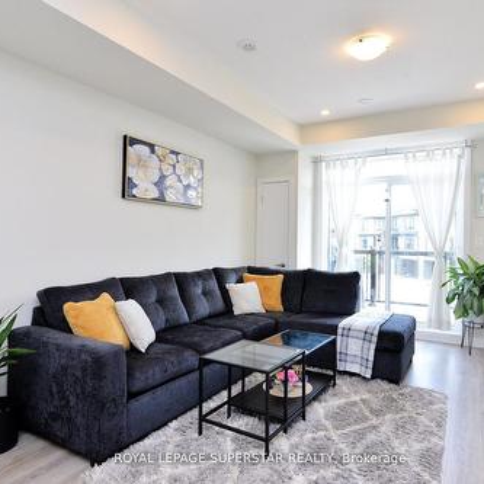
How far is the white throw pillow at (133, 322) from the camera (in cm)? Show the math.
Edge pixels: (121, 300), (145, 352)
Actual size ≈ 39.5 cm
Apparent size = √((145 - 121)² + (352 - 300)²) = 57 px
Focal length ≈ 380 px
Depth = focal length · actual size / apparent size = 380 · 39.5 / 57 = 263.3 cm
